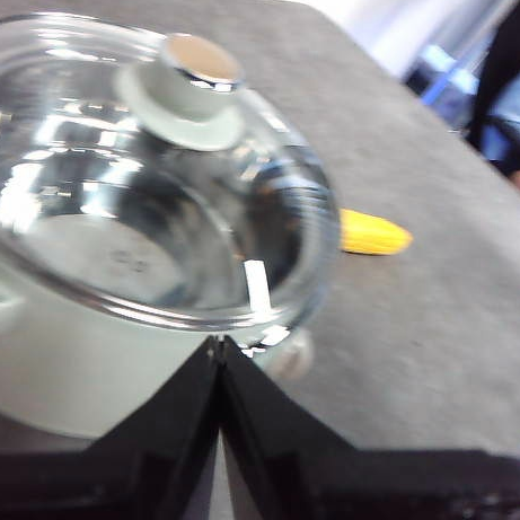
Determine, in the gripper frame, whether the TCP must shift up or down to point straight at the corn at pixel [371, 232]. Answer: down
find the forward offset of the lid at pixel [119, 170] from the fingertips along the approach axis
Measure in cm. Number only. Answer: 26.3
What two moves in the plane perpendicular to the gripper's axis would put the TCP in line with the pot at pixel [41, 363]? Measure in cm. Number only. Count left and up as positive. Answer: 8.0, -5.8
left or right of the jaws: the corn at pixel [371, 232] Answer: right
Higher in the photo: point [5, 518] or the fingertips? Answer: The fingertips
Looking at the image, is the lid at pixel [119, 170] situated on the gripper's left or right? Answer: left
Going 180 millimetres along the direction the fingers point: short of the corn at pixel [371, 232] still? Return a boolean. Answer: True
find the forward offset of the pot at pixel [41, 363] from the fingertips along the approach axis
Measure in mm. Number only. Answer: 85
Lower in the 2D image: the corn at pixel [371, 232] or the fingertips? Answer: The fingertips
